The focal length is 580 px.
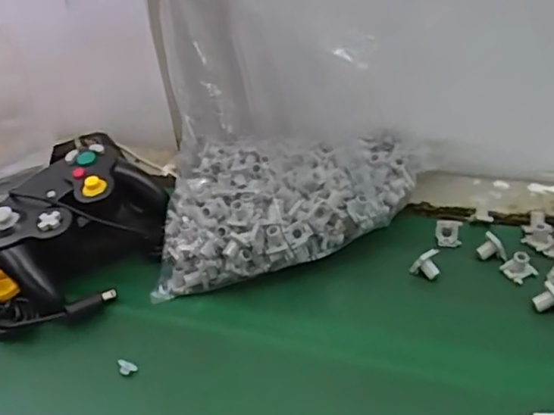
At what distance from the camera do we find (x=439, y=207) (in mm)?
519

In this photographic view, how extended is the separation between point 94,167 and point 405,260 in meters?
0.270

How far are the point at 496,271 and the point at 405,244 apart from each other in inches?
2.90

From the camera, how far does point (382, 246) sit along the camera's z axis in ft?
1.571

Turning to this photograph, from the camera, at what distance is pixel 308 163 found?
1.660 feet

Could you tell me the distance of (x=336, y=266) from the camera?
46.3 centimetres

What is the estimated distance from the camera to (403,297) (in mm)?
437

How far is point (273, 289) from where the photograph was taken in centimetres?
45.2

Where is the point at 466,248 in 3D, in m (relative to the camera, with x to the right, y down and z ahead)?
(0.156, 0.033, 0.477)

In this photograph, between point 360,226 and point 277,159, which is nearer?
point 360,226

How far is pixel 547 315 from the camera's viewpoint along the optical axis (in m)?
0.410

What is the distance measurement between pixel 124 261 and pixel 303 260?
15.5 cm

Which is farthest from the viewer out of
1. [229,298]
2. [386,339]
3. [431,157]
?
[431,157]

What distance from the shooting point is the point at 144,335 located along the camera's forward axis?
429 millimetres

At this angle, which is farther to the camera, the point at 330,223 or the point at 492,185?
the point at 492,185

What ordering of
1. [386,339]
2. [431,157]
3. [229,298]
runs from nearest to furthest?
[386,339], [229,298], [431,157]

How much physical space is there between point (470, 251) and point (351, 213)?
10.7 cm

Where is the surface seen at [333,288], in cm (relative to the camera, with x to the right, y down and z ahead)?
(4.4, 6.3, 44.6)

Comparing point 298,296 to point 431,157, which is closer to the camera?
point 298,296

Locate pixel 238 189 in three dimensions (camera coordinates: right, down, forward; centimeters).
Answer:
(-3.2, -1.5, 47.9)

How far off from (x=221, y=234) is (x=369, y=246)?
124 mm

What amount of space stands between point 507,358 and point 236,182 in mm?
243

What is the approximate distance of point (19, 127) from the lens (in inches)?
21.97
